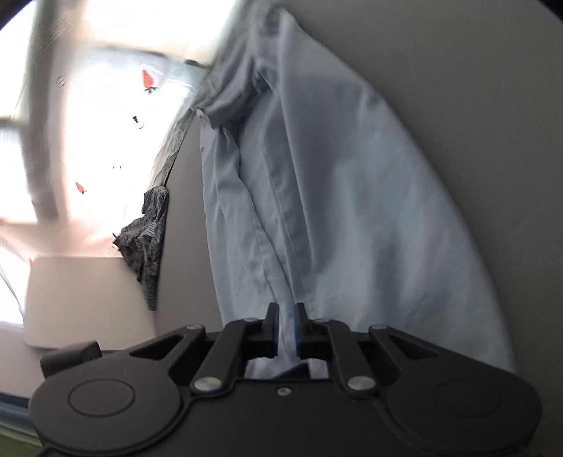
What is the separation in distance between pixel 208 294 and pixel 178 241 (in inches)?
10.29

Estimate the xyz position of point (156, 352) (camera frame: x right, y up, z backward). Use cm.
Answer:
(-4.2, -3.4, -7.2)

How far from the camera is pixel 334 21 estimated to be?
0.671ft

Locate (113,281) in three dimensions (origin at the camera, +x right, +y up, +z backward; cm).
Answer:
(-70.5, -14.9, -89.1)

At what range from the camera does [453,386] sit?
4.8 centimetres

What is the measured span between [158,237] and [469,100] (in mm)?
828

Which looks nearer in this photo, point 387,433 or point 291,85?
point 387,433

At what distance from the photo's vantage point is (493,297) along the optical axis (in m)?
0.098

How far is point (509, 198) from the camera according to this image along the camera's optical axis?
9.4 cm

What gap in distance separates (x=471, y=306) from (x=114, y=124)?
0.842 m

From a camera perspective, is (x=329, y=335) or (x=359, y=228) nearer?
(x=329, y=335)

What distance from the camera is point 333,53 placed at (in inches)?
7.35

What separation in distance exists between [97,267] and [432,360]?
3.830 ft

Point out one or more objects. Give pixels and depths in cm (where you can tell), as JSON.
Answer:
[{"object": "blue shirt", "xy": [317, 197], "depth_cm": 18.9}, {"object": "dark checked garment", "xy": [148, 239], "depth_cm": 80.6}, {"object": "bright window", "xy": [88, 123]}, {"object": "white box", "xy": [84, 302], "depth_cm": 78.2}]

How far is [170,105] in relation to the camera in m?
0.609

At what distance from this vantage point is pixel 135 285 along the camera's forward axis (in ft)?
3.055

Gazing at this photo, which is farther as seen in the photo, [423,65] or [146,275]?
[146,275]

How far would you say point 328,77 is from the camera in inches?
7.10
